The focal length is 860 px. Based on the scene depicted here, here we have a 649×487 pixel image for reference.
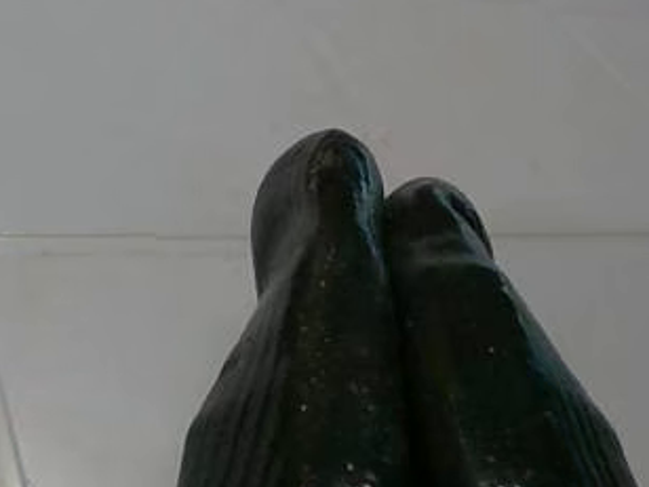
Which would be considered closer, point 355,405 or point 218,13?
point 355,405

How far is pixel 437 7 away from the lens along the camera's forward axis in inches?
10.74

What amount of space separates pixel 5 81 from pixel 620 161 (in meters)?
0.167

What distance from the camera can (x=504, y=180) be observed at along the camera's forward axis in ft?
0.721

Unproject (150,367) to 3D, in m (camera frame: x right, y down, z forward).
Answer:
(-0.030, 0.021, 0.147)

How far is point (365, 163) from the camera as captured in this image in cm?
9.9

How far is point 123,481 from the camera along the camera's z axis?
132 mm

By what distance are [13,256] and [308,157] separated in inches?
3.14

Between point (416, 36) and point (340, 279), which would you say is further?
point (416, 36)

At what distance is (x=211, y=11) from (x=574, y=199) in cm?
10.9

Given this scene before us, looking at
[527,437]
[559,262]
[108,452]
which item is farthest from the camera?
[559,262]

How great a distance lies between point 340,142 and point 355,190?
1.5 centimetres

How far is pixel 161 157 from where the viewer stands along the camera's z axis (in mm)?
183

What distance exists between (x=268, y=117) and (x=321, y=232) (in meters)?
0.131

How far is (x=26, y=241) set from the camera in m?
0.156

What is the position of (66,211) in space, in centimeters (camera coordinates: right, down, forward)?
(-5.0, -0.6, 16.4)

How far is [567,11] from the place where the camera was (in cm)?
30.3

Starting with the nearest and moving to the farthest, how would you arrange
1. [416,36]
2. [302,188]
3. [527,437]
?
[527,437] < [302,188] < [416,36]

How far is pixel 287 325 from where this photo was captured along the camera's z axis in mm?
68

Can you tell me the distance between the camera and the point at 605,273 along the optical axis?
207 millimetres

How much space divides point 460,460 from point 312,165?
4.1cm

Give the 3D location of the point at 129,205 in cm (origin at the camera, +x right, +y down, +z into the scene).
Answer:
(-4.0, -0.8, 17.1)

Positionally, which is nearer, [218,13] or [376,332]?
[376,332]
